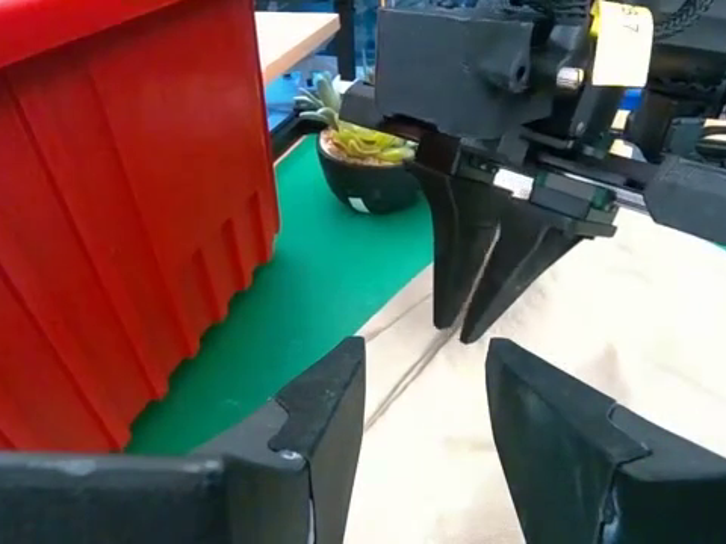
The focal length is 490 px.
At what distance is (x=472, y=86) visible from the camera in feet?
0.580

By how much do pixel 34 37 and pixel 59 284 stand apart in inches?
3.60

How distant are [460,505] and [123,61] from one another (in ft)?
0.809

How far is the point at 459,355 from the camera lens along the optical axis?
0.300 meters

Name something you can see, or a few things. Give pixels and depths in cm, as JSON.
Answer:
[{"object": "small potted plant", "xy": [363, 159], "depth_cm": 39.6}]

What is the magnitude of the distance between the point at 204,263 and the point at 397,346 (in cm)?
12.7

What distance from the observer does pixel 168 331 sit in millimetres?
273

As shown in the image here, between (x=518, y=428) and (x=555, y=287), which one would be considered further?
(x=555, y=287)

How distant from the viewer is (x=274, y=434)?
6.3 cm

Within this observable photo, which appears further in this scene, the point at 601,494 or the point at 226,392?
the point at 226,392

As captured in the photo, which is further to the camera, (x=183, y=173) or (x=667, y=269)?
(x=667, y=269)

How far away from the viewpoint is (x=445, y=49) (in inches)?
6.87

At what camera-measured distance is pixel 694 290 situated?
13.08 inches

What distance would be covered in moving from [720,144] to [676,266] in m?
0.197

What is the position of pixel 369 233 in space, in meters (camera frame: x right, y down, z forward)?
(0.006, -0.032, 0.409)

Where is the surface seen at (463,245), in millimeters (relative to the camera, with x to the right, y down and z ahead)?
(50, -13, 244)

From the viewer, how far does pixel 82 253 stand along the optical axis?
0.203 meters

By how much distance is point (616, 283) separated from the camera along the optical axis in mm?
343
